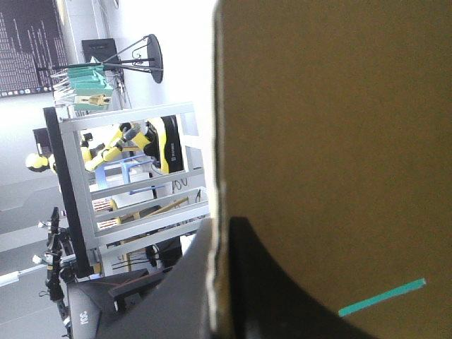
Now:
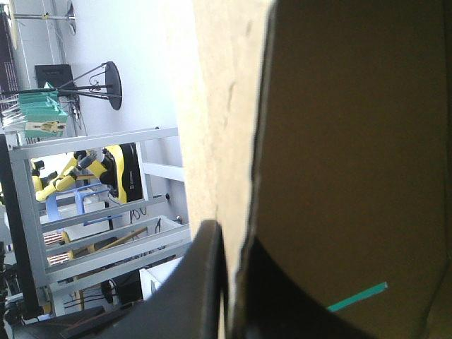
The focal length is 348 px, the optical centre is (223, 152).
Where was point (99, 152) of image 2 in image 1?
[143, 125]
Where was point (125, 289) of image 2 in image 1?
[167, 254]
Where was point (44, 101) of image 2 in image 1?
[90, 75]
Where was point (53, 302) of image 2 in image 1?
[102, 263]
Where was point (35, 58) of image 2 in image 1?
[82, 33]
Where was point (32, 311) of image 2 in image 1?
[83, 271]
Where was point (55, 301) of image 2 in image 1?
[104, 263]
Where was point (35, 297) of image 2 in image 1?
[86, 258]
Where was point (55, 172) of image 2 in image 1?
[102, 144]
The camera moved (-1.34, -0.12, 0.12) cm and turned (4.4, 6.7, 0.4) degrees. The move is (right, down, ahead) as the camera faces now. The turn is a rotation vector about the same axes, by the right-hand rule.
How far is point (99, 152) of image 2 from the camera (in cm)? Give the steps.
In image 1: (143, 125)
Lens distortion: small
Without the rotation = (143, 125) rotated by (-4.4, -6.7, -0.4) degrees = (99, 152)
Shift in x = 99 - 99 = 0 px, too small to triangulate
Depth ~ 351.7 cm
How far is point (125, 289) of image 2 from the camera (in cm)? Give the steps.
In image 1: (167, 254)
Lens distortion: small
Without the rotation = (167, 254) rotated by (-4.4, -6.7, -0.4) degrees = (123, 288)
Shift in x = 123 - 125 = -2 px, too small to triangulate
Depth ~ 200.8 cm
